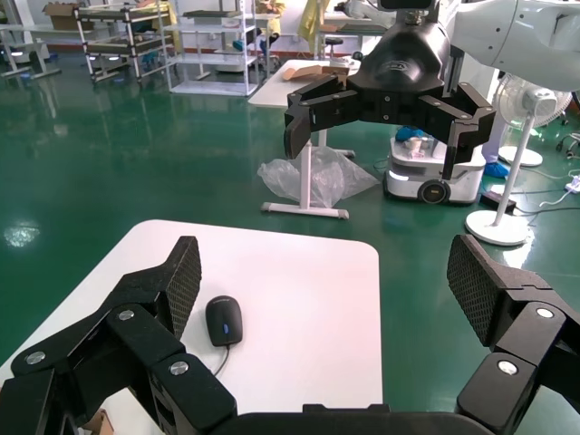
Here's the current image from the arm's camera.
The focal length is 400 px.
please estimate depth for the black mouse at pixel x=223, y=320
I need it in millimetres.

Close to 633 millimetres.

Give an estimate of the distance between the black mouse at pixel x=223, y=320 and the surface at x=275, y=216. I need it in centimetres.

195.8 centimetres

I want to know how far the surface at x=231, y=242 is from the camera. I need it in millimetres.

The depth is 901 millimetres.

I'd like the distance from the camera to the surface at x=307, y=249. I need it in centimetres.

The surface at x=307, y=249 sits about 88.0 centimetres away.

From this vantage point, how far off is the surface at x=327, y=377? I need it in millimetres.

Maybe 603 millimetres.

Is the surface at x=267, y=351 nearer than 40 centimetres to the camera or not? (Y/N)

N

